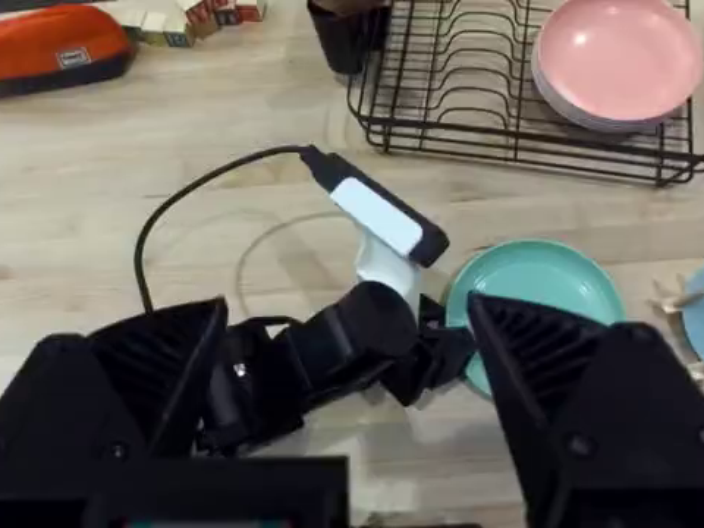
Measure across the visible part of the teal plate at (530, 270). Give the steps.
Physical size ≈ 16.1 cm
Edges: (453, 283), (611, 280)
Size in the image = sqrt((611 - 453)^2 + (283 - 280)^2) = 158 px
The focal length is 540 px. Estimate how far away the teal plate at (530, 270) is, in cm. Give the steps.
Depth = focal length * physical size / size in the image = 540 * 16.1 / 158 = 55.0 cm
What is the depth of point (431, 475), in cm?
53.1
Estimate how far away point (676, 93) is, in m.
0.583
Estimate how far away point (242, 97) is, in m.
0.694
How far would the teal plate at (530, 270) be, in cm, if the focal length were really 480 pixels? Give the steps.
Depth = focal length * physical size / size in the image = 480 * 16.1 / 158 = 48.9 cm
